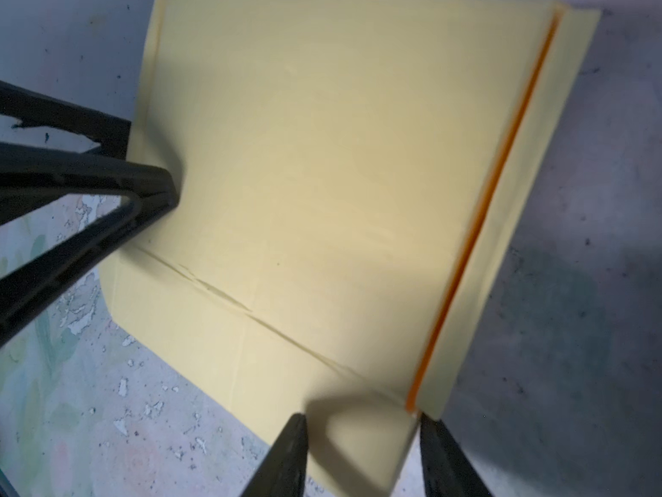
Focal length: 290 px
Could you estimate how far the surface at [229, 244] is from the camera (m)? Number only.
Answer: 0.114
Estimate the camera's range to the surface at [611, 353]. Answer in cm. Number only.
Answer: 8.7
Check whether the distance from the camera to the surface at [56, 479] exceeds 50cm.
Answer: No.
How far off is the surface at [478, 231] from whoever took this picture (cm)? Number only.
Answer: 7.2
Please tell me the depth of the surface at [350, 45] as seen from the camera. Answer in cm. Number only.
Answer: 8.9
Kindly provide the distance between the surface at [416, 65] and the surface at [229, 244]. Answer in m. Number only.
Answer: 0.084
